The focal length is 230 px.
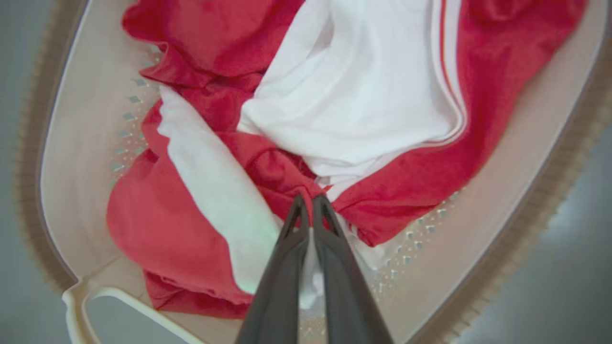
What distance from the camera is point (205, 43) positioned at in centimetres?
14.0

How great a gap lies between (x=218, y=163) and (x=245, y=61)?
8.4 cm

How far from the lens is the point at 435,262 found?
128 mm

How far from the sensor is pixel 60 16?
0.10 metres

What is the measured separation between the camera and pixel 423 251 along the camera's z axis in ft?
0.46

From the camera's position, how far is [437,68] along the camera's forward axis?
11.9cm

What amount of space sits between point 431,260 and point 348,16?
136 millimetres

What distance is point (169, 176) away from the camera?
121mm

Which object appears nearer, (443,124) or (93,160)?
(443,124)

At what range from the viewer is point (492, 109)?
11.9 cm

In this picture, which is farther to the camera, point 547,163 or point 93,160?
point 93,160

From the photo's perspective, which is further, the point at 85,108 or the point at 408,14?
the point at 85,108

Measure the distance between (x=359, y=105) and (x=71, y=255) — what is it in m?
0.19

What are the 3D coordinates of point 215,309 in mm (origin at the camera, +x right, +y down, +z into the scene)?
(-59, 83, 150)

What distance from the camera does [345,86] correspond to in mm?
121

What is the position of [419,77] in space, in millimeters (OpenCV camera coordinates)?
(59, -55, 121)

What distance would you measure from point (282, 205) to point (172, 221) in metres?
0.06

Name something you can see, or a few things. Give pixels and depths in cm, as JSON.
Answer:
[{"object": "basket", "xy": [71, 144], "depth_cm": 13.7}, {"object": "clothing", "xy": [201, 43], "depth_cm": 13.9}]
